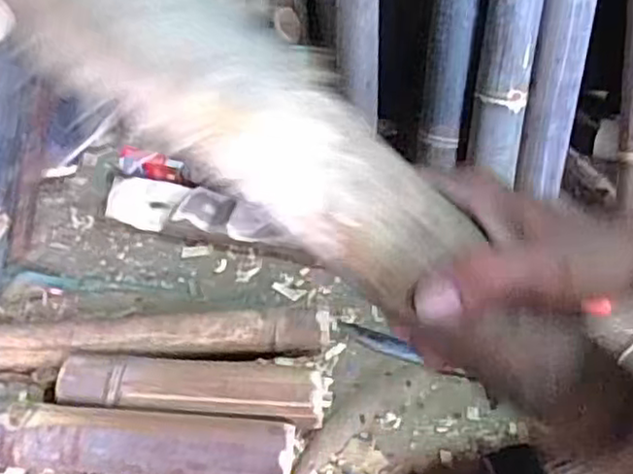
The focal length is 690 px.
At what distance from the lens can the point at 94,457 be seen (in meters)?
0.64

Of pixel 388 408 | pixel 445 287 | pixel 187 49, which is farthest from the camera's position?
pixel 388 408

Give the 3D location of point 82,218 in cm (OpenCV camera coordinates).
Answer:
(-31.6, -2.7, 94.0)

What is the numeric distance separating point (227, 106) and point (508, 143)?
61.1 cm

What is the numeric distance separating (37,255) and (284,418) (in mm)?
412

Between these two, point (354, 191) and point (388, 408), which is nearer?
point (354, 191)

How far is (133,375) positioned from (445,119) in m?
0.48

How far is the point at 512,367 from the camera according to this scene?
33.5 centimetres

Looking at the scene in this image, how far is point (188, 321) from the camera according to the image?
73.6 centimetres

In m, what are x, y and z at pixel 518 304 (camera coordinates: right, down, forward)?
(0.094, 0.031, 0.322)

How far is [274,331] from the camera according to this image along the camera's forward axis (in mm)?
739

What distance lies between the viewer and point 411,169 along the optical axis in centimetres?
33.0

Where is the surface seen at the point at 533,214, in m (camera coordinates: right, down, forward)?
(0.106, -0.012, 0.336)

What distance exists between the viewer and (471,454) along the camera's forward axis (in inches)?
26.71

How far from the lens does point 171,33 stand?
0.915 feet

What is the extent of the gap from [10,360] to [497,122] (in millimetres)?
606

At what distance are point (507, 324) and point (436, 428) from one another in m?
0.40

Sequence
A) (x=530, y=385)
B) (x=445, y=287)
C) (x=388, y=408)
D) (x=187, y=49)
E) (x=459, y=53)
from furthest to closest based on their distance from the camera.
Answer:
(x=459, y=53) → (x=388, y=408) → (x=530, y=385) → (x=445, y=287) → (x=187, y=49)

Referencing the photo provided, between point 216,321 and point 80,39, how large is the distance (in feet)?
1.57

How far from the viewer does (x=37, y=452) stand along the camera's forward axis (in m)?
0.64

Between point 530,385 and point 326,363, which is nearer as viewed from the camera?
point 530,385

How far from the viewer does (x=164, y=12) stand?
276 mm
